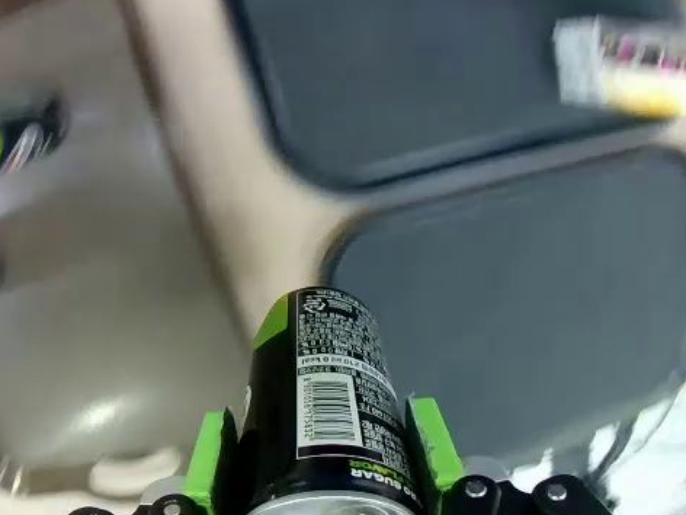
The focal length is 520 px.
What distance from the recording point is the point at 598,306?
0.406 metres

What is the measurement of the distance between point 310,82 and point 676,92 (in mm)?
225

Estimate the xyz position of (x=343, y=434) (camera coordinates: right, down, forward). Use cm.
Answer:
(0.0, 3.8, 11.0)

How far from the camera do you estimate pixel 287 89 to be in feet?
1.040

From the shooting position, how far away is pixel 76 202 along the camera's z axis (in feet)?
1.050

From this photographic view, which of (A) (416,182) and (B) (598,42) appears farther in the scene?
(A) (416,182)

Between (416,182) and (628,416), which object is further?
(628,416)

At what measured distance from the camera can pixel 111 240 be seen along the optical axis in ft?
1.091

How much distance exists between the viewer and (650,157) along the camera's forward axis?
367 millimetres

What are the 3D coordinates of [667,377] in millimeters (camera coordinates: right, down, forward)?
(330, 114, 451)

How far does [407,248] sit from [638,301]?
0.225 m

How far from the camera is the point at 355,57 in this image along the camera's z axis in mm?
316

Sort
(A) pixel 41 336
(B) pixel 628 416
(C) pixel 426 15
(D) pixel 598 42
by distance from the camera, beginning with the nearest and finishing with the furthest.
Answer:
(D) pixel 598 42 < (C) pixel 426 15 < (A) pixel 41 336 < (B) pixel 628 416

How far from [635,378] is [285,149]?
0.385m

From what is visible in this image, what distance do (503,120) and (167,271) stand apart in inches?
9.94

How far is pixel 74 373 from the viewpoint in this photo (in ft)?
1.189

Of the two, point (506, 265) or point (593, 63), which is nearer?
point (593, 63)

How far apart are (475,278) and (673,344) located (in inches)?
9.43

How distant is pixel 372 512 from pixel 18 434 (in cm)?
41.3

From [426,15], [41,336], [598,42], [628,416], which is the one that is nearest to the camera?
[598,42]

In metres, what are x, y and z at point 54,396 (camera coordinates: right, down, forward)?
(-0.231, 0.109, 0.367)

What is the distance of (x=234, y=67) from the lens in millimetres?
310

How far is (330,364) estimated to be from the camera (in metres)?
0.134
